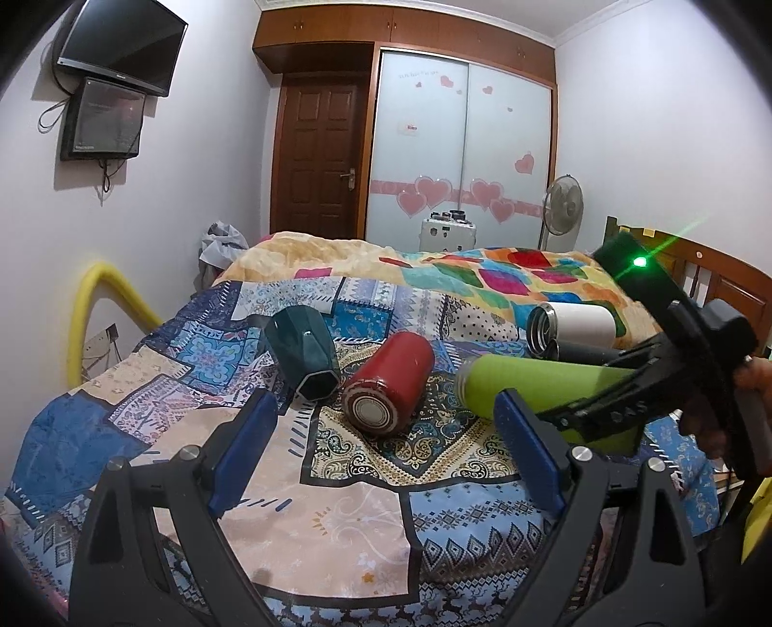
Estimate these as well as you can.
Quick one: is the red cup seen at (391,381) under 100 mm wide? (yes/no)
yes
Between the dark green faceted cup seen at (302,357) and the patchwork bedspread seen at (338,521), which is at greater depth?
dark green faceted cup
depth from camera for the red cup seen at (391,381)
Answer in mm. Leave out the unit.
228
